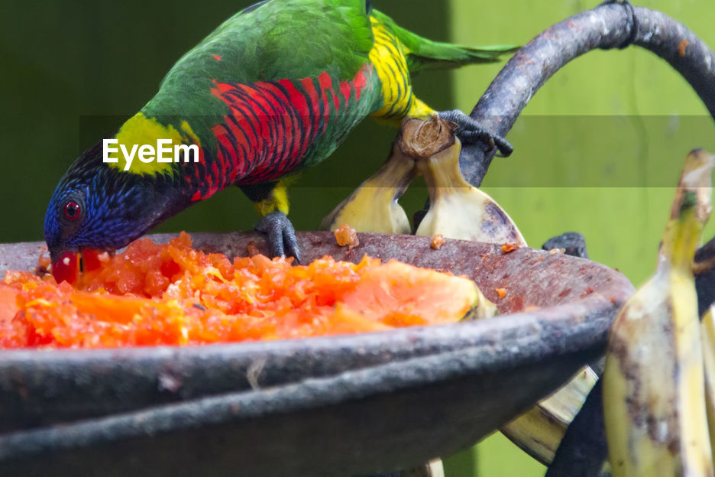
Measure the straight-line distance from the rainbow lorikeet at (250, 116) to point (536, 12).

32.0 centimetres

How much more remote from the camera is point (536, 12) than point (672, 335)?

43.1 centimetres

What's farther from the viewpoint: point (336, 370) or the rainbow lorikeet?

the rainbow lorikeet

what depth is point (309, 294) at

35.4 centimetres

